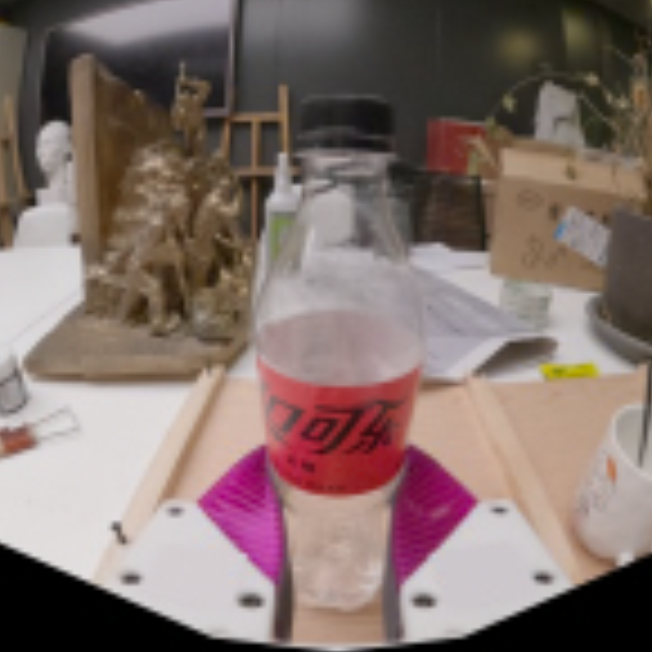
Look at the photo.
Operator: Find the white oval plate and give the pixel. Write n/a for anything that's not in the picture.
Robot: n/a
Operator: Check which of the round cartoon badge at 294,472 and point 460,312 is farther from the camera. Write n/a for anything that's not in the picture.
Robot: n/a
Operator: Where in the image can you see a cluttered white table? Write n/a for anything that's not in the picture.
Robot: 105,402
Operator: How far is point 182,281 from where the picture was taken? Report lengths in millimetres.
Robot: 426 millimeters
Operator: Determine the distance from point 343,582 to point 186,334. Report lengths in millimetres.
Robot: 339 millimeters
